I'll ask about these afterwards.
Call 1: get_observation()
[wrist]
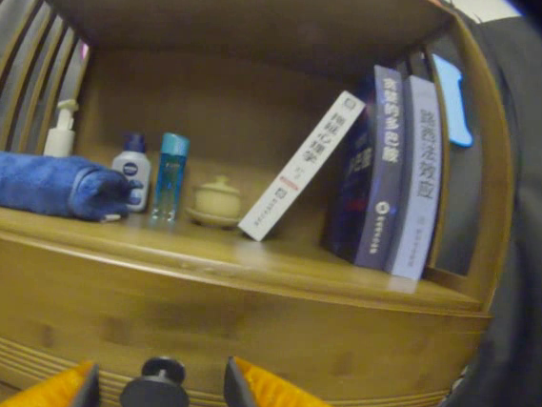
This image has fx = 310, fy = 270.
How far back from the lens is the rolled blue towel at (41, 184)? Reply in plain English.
The rolled blue towel at (41, 184) is at a depth of 21.2 cm.
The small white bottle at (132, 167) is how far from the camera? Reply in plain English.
The small white bottle at (132, 167) sits 42.8 cm from the camera.
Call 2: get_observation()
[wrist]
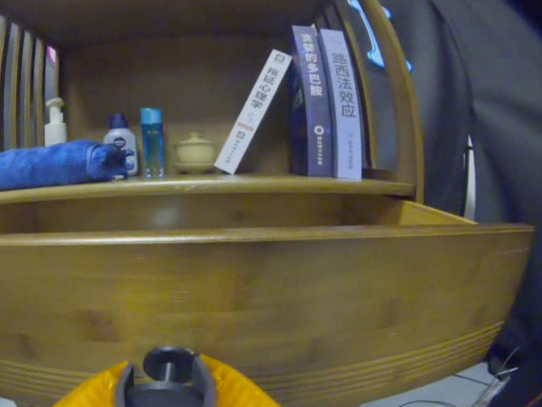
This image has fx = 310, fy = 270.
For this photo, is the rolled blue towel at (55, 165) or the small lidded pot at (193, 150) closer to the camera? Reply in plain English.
The rolled blue towel at (55, 165) and the small lidded pot at (193, 150) differ in depth, and the closer of them is the rolled blue towel.
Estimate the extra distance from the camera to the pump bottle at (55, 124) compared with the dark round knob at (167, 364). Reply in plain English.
The difference in camera distance, the pump bottle at (55, 124) minus the dark round knob at (167, 364), is 33.6 cm.
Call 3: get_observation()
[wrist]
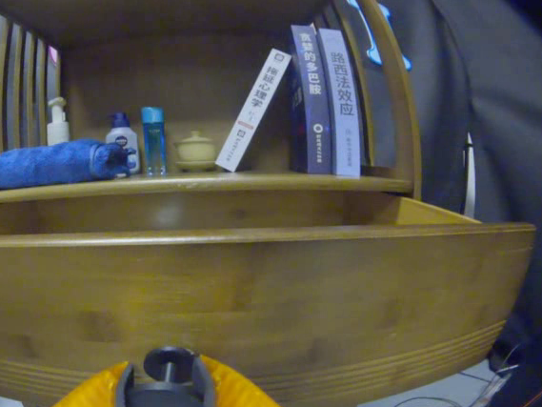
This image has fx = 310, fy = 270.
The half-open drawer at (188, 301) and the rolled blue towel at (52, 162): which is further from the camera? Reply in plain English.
Depth comparison of the half-open drawer at (188, 301) and the rolled blue towel at (52, 162): the farther is the rolled blue towel.
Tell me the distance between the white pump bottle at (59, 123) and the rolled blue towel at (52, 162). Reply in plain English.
The white pump bottle at (59, 123) and the rolled blue towel at (52, 162) are 23.3 cm apart.
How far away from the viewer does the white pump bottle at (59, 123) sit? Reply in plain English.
The z-distance from the camera to the white pump bottle at (59, 123) is 46.7 cm.
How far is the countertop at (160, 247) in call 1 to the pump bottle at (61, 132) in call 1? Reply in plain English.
The estimated distance from the pump bottle at (61, 132) in call 1 to the countertop at (160, 247) in call 1 is 35.2 cm.
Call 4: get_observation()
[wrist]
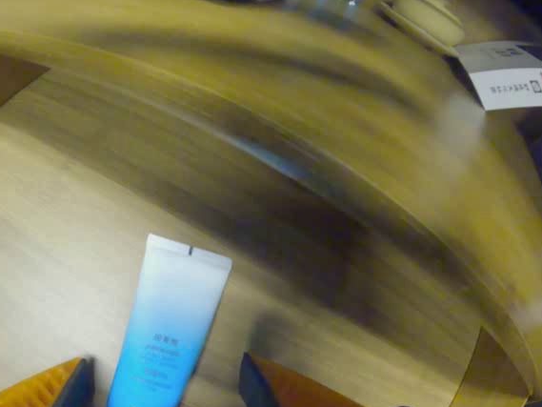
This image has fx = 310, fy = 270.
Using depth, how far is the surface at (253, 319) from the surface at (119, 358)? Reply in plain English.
The distance separating the surface at (253, 319) and the surface at (119, 358) is roughly 7.0 cm.
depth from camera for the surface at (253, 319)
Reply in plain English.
Looking through the camera, the surface at (253, 319) is about 14.8 cm away.
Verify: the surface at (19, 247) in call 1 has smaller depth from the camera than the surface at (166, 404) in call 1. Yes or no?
No
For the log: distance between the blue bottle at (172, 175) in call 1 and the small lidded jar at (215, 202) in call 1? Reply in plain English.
A string stretched from the blue bottle at (172, 175) in call 1 to the small lidded jar at (215, 202) in call 1 would measure 8.3 cm.
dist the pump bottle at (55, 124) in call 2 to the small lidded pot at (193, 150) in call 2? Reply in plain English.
The estimated distance from the small lidded pot at (193, 150) in call 2 to the pump bottle at (55, 124) in call 2 is 26.7 cm.
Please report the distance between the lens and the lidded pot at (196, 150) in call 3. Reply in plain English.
The distance between the lens and the lidded pot at (196, 150) in call 3 is 51.5 cm.
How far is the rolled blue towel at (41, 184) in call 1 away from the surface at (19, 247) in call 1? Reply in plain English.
The rolled blue towel at (41, 184) in call 1 and the surface at (19, 247) in call 1 sit about 9.4 cm from each other.
